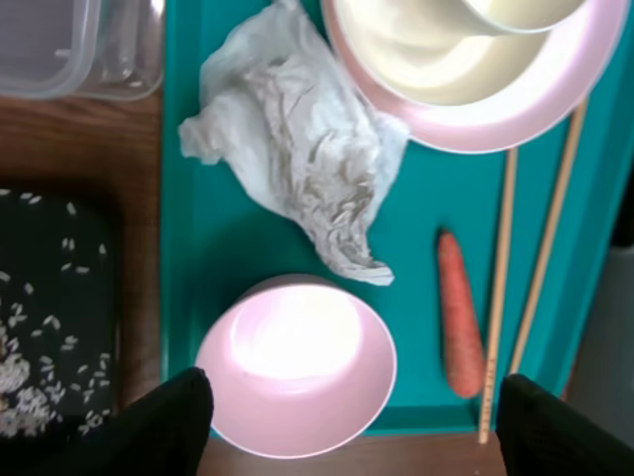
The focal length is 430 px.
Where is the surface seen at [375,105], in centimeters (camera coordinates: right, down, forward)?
(3.4, -7.6, 24.3)

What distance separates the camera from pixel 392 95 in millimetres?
249

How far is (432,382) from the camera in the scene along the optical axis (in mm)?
323

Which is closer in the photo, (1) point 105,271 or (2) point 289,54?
(2) point 289,54

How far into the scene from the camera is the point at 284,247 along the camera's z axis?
11.04 inches

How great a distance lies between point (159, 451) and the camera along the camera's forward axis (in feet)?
0.245

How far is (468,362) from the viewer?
0.294m

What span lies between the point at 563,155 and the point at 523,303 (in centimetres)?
11.2

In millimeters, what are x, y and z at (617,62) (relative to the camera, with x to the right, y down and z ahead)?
(202, -118, 269)

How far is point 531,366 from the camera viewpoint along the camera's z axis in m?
0.331

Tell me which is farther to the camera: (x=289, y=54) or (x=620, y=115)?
(x=620, y=115)

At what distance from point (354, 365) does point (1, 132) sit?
25.0cm

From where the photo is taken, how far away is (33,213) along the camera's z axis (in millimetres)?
259

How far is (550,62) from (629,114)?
0.070 metres

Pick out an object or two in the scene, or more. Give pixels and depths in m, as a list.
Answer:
- teal tray (197, 265): 0.277 m
- plate (513, 119): 0.262 m
- crumpled tissue (303, 146): 0.212 m

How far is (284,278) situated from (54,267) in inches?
5.34

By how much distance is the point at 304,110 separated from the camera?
205 millimetres

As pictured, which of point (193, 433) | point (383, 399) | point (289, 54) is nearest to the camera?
point (193, 433)
